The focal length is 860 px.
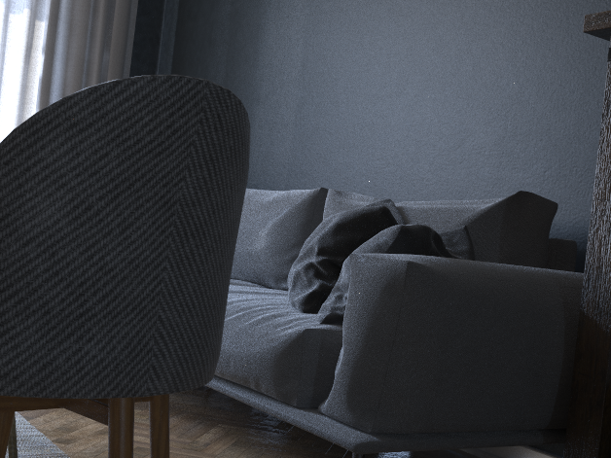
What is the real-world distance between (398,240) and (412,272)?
0.23 meters

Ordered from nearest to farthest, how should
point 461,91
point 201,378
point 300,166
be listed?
1. point 201,378
2. point 461,91
3. point 300,166

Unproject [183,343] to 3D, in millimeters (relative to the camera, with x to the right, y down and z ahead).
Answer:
(-182, 171, 1276)

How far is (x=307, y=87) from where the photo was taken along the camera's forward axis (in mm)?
3706

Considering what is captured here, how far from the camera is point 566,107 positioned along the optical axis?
2.55 metres

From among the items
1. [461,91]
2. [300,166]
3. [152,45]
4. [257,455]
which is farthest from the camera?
[152,45]

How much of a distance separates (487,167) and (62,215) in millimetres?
1896

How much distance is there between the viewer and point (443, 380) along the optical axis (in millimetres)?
1777

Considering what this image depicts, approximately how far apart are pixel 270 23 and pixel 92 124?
3.02m

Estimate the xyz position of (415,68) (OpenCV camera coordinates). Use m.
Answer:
(0.40, -0.58, 3.13)

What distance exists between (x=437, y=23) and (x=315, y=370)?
158 centimetres

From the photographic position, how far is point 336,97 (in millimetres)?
3523

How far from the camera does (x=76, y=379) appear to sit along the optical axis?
1.16 metres

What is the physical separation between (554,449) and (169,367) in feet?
5.13

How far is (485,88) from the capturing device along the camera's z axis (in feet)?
9.29

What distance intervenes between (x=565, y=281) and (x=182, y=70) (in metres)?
3.18

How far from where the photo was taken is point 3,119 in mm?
4380

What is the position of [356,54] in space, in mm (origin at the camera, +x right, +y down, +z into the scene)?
(202, -691, 3437)

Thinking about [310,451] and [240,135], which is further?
[310,451]

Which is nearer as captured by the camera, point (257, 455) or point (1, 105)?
point (257, 455)

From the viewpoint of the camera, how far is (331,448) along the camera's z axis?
8.34 feet

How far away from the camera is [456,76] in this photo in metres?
2.95

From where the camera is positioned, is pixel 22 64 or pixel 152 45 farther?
pixel 152 45
